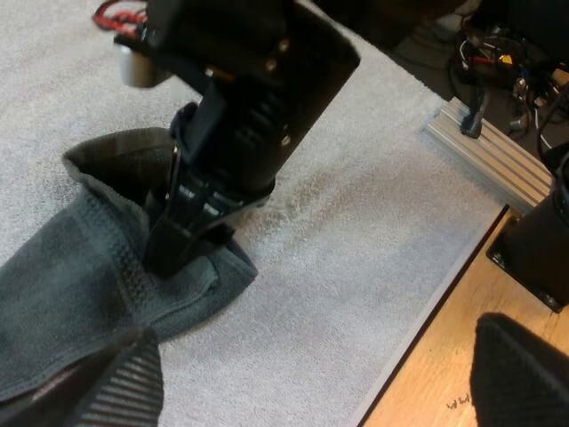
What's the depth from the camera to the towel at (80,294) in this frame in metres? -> ~0.382 m
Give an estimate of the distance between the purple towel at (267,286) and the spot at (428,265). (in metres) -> not found
